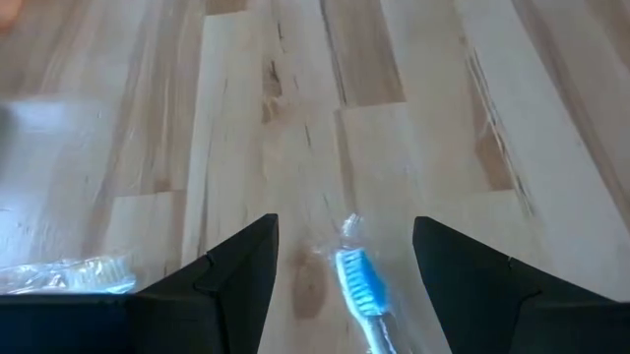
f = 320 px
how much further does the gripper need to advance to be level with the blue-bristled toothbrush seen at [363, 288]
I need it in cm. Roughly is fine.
2cm
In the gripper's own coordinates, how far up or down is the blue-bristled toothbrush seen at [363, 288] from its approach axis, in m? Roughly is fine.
0.04m down
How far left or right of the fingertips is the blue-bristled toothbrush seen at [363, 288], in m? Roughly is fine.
0.01m right
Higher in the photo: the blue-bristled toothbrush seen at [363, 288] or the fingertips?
the fingertips
